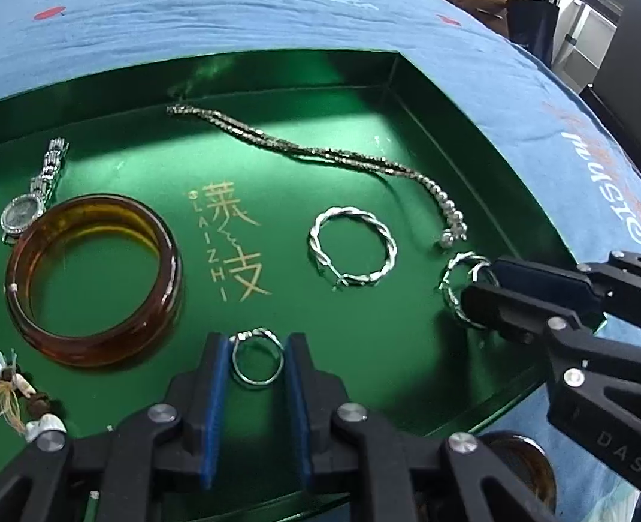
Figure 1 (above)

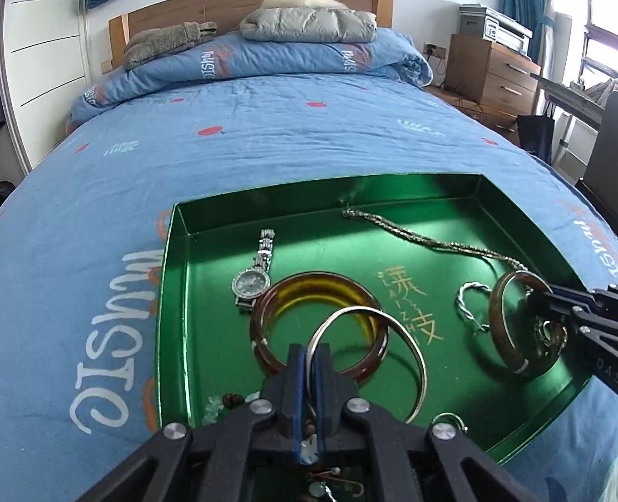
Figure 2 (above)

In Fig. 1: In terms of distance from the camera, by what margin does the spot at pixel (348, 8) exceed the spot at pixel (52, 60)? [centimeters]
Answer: 17.8 centimetres.
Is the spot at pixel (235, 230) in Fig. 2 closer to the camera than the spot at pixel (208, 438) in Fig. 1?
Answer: No.
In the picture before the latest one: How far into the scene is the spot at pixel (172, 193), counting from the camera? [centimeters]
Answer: 16.2 centimetres.
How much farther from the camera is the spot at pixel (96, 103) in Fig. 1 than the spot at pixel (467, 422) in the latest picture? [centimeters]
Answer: 5.7 centimetres.
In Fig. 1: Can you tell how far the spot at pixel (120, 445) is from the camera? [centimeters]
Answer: 6.0 centimetres.
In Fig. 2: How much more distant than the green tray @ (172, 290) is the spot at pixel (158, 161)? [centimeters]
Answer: 18.7 centimetres.
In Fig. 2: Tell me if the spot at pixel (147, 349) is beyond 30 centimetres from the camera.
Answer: No.
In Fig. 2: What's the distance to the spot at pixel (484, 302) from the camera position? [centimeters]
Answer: 17.1 centimetres.
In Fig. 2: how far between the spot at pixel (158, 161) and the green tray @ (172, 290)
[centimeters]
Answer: 27.2 centimetres.
